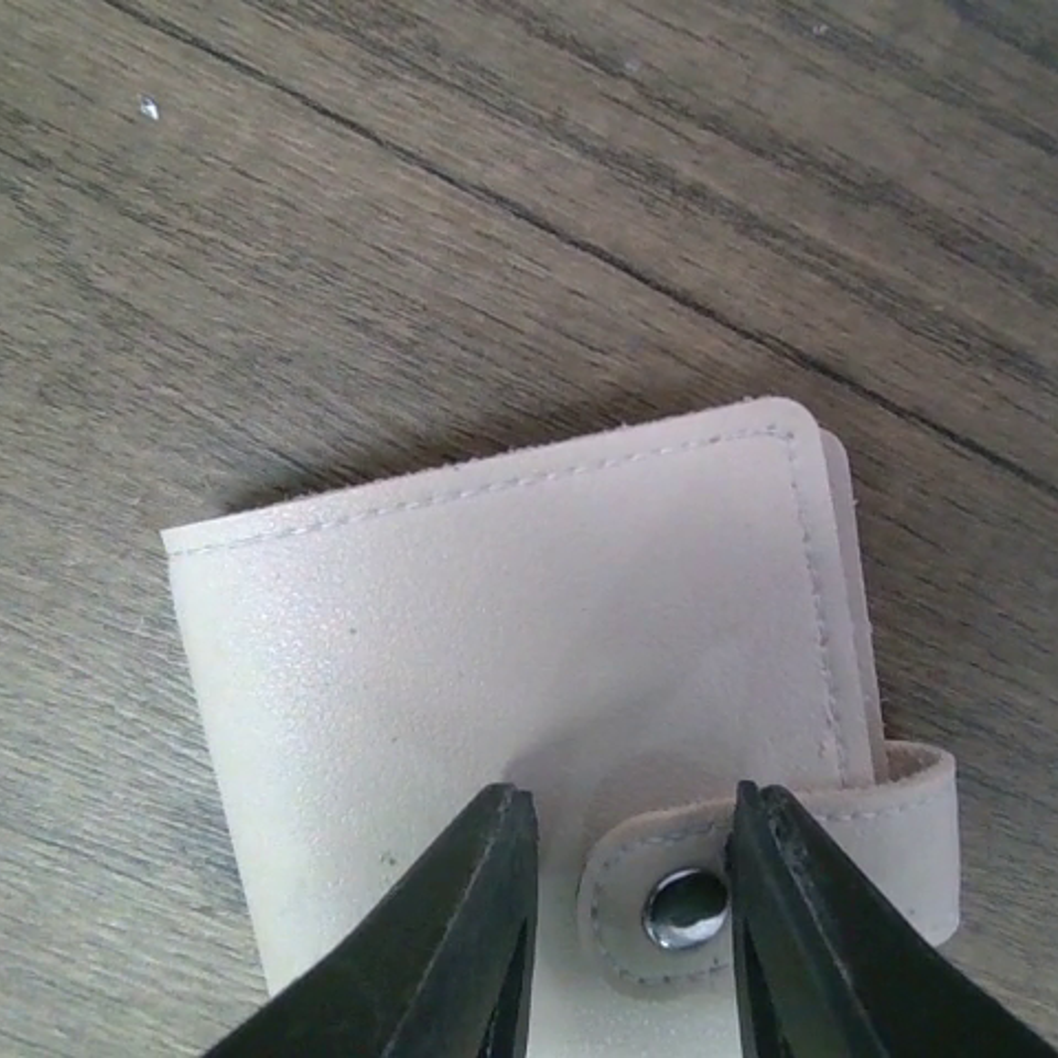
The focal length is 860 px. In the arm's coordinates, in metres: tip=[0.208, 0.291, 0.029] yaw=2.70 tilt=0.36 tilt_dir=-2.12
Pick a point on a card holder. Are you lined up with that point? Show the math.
Card holder: at (609, 622)
Going straight down, the gripper lands at: (635, 839)
Error right in the image ≈ -0.003 m
Error up in the image ≈ 0.024 m
Image right, in the arm's axes = (cos(yaw), sin(yaw)) = (cos(2.70), sin(2.70)) = (-0.904, 0.427)
Image up, in the arm's axes = (-sin(yaw), cos(yaw)) = (-0.427, -0.904)
Move = error right × image right + error up × image up = -0.003 × (-0.904, 0.427) + 0.024 × (-0.427, -0.904) = (-0.008, -0.023) m
Target = tip + move = (0.208, 0.291) + (-0.008, -0.023) = (0.200, 0.268) m
Distance to move = √((-0.008)² + (-0.023)²) = 0.024 m
Lined up (within 0.02 m)? 0.024 ≥ 0.02, so no
